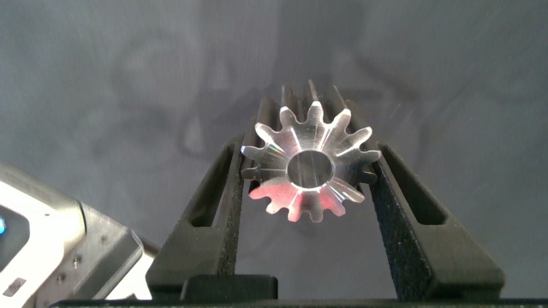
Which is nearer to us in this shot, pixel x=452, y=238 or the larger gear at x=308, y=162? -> Pixel x=452, y=238.
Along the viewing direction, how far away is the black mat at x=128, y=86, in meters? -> Approximately 0.161 m.
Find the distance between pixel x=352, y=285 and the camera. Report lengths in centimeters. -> Approximately 26.5 cm.
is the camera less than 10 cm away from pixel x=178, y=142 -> No.
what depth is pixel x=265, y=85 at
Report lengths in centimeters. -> Approximately 15.9 cm.
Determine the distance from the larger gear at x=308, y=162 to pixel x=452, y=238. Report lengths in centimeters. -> Approximately 4.9 cm.
